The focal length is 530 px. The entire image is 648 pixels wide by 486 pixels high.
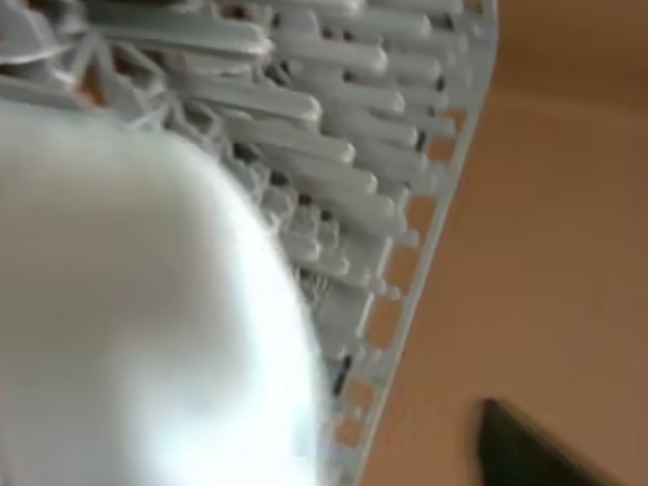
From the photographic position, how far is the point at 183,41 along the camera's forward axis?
0.183 m

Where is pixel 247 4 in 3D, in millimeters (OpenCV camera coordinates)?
(-36, -111, 241)

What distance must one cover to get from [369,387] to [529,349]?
223mm

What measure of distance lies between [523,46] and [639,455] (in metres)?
0.459

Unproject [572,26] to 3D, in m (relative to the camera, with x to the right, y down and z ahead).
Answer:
(0.252, -0.220, 0.534)

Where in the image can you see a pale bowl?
(121, 341)

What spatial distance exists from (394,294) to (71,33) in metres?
0.384

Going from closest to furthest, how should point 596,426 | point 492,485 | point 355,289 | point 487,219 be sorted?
1. point 492,485
2. point 355,289
3. point 596,426
4. point 487,219

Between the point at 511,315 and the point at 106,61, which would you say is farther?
the point at 511,315

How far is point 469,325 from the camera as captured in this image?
0.644 metres

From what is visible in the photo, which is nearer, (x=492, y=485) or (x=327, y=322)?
(x=492, y=485)

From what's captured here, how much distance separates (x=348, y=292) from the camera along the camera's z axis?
1.629 feet

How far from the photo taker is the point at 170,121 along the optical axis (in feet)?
0.839

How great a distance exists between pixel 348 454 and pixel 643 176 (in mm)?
455

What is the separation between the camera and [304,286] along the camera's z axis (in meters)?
0.445

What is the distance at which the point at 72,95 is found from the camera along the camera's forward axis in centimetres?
20.0

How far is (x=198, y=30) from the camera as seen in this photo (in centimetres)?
17.8

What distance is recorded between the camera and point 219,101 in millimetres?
253
